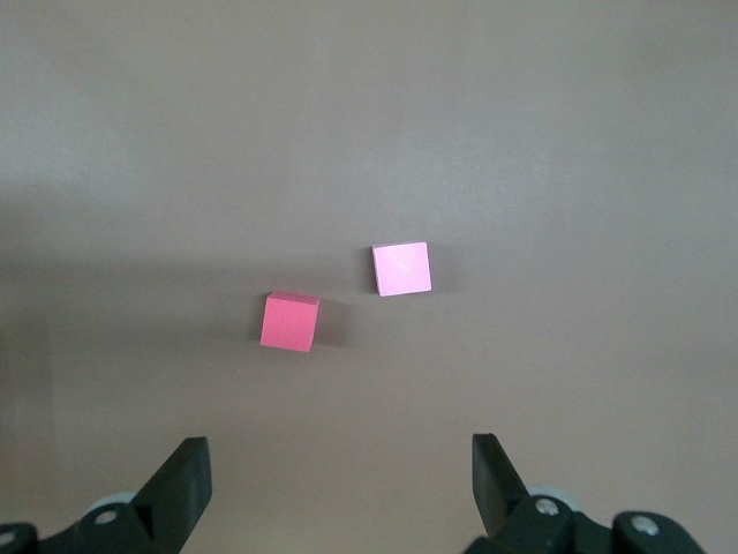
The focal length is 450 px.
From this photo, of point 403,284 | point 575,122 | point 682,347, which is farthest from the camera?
point 682,347

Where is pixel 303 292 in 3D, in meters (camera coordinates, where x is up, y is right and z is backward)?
(-0.018, -0.090, -0.595)

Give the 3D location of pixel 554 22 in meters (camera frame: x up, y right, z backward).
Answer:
(0.323, 0.230, -0.557)

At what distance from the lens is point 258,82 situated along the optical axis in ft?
1.83

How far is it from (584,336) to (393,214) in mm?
312

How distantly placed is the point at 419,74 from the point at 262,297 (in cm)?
35.1

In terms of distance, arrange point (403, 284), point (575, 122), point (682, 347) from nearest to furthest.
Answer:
1. point (403, 284)
2. point (575, 122)
3. point (682, 347)

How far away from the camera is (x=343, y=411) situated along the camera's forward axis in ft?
2.03

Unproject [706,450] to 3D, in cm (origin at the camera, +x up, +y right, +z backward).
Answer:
(-24.8, 48.2, -63.7)

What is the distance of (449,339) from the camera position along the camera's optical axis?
1.996 feet

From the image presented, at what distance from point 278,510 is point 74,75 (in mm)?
639

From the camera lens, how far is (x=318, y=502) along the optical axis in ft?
2.08

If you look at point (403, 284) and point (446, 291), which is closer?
point (403, 284)

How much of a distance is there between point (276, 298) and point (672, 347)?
0.55 m

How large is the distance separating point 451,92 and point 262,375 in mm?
448

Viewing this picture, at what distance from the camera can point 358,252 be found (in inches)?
23.22

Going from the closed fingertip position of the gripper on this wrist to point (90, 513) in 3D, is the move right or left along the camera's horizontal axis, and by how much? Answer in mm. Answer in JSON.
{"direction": "left", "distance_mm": 55}

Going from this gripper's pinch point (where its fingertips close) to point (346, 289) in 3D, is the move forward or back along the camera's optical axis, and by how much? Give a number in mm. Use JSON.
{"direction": "forward", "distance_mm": 432}

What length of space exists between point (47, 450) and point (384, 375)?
0.48 metres

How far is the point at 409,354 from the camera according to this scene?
0.61 meters

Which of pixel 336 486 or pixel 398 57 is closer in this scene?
pixel 398 57

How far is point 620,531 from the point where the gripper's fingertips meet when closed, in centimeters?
9.4

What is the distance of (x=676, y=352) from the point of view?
617 mm

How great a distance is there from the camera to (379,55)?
55.8 centimetres

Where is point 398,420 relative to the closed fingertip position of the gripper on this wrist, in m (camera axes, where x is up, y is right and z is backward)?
(-0.138, 0.048, -0.458)

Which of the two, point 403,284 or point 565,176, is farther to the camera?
point 565,176

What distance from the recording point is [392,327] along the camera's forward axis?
0.60 m
